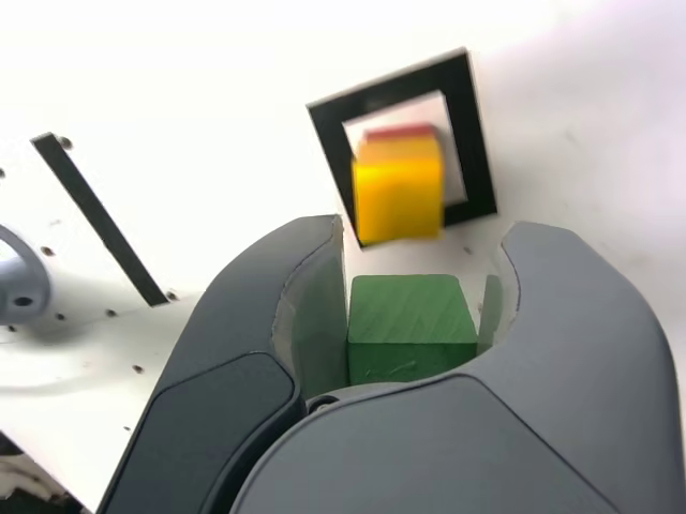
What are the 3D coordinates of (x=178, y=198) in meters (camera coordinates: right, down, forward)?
(-0.115, -0.042, 0.298)

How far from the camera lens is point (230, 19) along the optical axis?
0.24m

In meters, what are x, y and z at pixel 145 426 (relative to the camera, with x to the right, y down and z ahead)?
(-0.031, 0.027, 0.067)

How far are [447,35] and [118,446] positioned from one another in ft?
1.69

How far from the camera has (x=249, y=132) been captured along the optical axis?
268 mm

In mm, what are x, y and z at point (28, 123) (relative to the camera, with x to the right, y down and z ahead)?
(-211, -91, 281)

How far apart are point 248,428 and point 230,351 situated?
0.02 m

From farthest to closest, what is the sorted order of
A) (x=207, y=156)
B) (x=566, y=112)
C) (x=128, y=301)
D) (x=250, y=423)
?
(x=128, y=301)
(x=207, y=156)
(x=566, y=112)
(x=250, y=423)

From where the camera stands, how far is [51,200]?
1.016ft

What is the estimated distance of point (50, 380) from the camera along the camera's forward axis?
0.42 meters

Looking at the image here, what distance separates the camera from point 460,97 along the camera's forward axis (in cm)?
24.5

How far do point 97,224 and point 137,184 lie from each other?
0.05m

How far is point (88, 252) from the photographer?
0.33m

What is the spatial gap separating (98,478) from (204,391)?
0.57 meters

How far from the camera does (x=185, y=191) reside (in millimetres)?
294

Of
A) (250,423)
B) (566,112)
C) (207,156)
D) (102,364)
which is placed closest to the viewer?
(250,423)

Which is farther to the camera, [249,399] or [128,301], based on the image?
[128,301]

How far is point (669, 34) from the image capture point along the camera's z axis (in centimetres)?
21.9

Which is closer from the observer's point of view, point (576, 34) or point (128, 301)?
point (576, 34)

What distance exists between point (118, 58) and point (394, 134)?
0.17 meters

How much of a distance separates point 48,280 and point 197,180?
175 mm

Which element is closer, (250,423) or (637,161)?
(250,423)

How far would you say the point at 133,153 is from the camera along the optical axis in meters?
0.28
